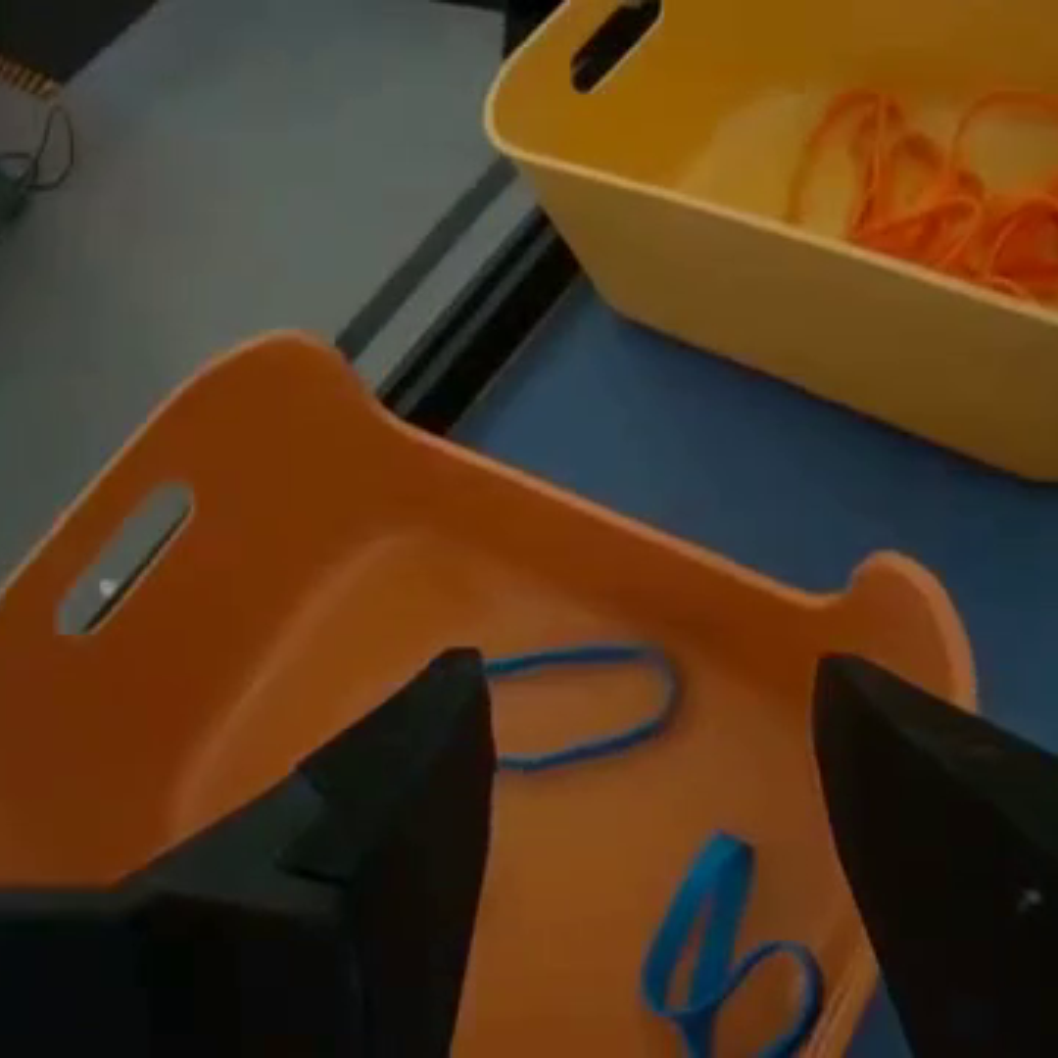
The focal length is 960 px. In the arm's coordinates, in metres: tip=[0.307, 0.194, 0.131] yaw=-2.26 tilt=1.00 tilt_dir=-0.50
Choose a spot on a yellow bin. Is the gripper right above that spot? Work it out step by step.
Yellow bin: at (1050, 392)
Going straight down, the gripper lands at: (787, 948)
Gap right in the picture ≈ 0.074 m
Gap up in the picture ≈ 0.094 m
Picture right, in the arm's axes = (cos(yaw), sin(yaw)) = (cos(-2.26), sin(-2.26)) = (-0.636, -0.772)
Picture up, in the arm's axes = (-sin(yaw), cos(yaw)) = (0.772, -0.636)
Move = gap right * picture right + gap up * picture up = 0.074 * (-0.636, -0.772) + 0.094 * (0.772, -0.636) = (0.026, -0.117) m
New position = tip + move = (0.307, 0.194) + (0.026, -0.117) = (0.333, 0.077) m
Length of the move = sqrt(0.026^2 + (-0.117)^2) = 0.120 m
Lined up (within 0.02 m)? 0.120 >= 0.02, so no
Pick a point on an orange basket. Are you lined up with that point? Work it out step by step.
Orange basket: at (365, 548)
Going straight down, the gripper lands at: (787, 948)
Gap right in the picture ≈ -0.111 m
Gap up in the picture ≈ 0.121 m
Picture right, in the arm's axes = (cos(yaw), sin(yaw)) = (cos(-2.26), sin(-2.26)) = (-0.636, -0.772)
Picture up, in the arm's axes = (-sin(yaw), cos(yaw)) = (0.772, -0.636)
Move = gap right * picture right + gap up * picture up = -0.111 * (-0.636, -0.772) + 0.121 * (0.772, -0.636) = (0.164, 0.009) m
New position = tip + move = (0.307, 0.194) + (0.164, 0.009) = (0.471, 0.203) m
Length of the move = sqrt(0.164^2 + 0.009^2) = 0.164 m
Lined up (within 0.02 m)? 0.164 >= 0.02, so no
